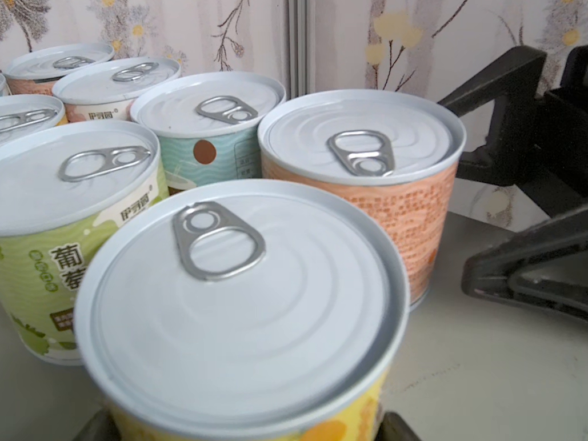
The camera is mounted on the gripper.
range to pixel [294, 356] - 7.3 cm
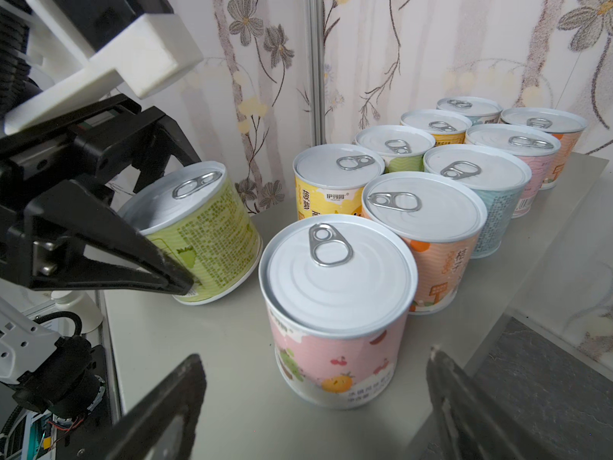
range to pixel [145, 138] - 18.4 cm
